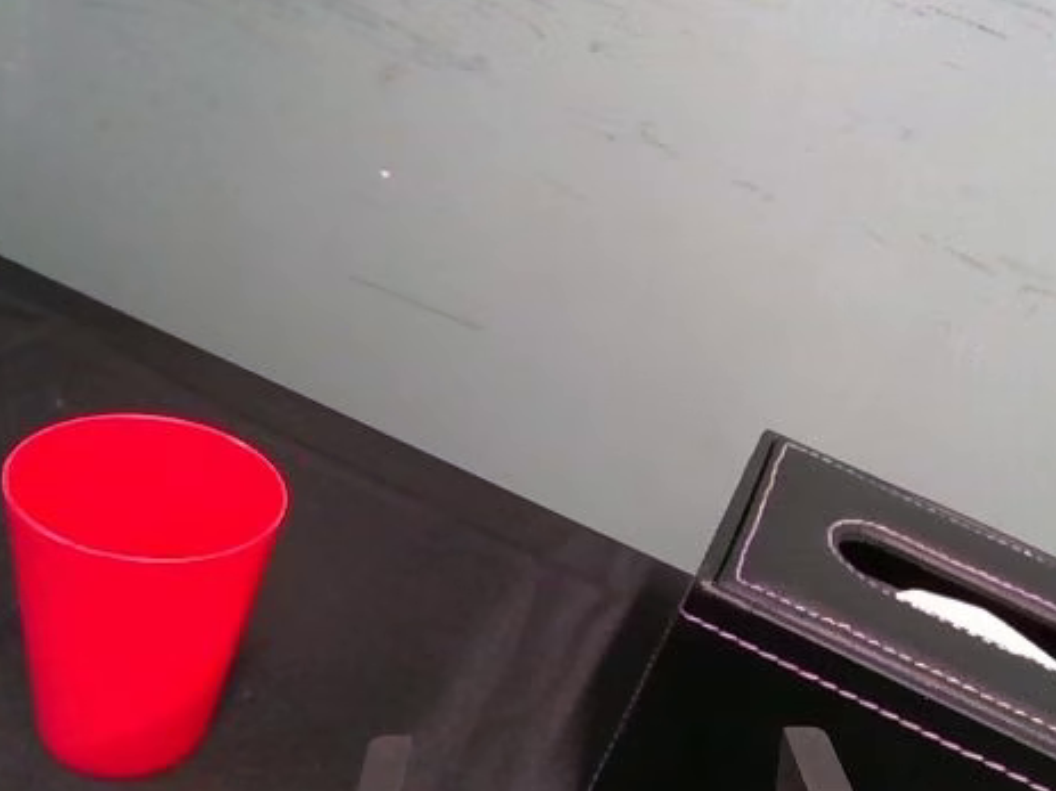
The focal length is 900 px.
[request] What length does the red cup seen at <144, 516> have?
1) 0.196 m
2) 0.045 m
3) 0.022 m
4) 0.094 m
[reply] 4) 0.094 m
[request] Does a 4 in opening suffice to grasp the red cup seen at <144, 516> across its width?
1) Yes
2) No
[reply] 1) Yes
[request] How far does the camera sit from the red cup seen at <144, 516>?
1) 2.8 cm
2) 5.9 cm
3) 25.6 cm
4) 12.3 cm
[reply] 3) 25.6 cm
